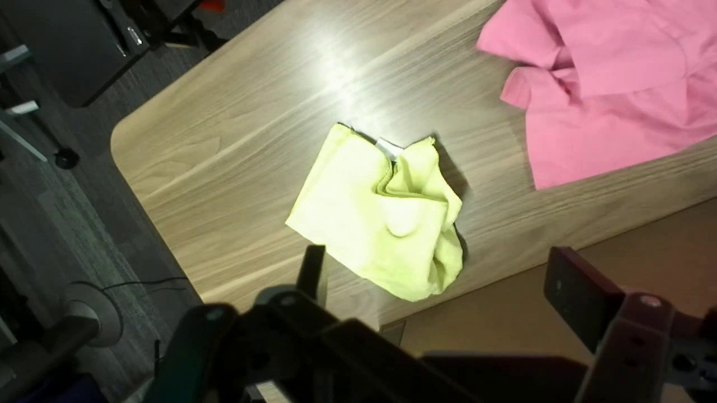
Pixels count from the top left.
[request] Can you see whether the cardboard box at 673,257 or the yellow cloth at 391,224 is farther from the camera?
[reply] The yellow cloth.
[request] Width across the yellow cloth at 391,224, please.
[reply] About 19.8 cm.
